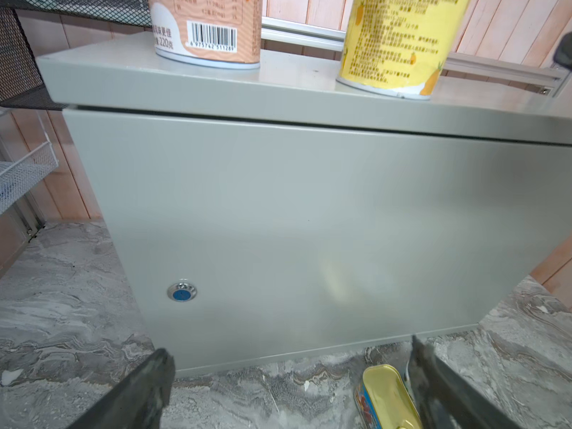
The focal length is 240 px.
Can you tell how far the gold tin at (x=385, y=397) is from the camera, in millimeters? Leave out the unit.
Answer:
297
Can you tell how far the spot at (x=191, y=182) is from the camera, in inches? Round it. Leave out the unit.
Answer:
7
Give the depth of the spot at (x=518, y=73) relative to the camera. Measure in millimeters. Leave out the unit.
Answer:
554
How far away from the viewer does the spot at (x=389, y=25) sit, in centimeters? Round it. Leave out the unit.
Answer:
15
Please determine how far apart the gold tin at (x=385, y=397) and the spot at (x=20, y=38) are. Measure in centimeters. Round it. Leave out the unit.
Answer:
68
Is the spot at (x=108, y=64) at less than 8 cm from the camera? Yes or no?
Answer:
no
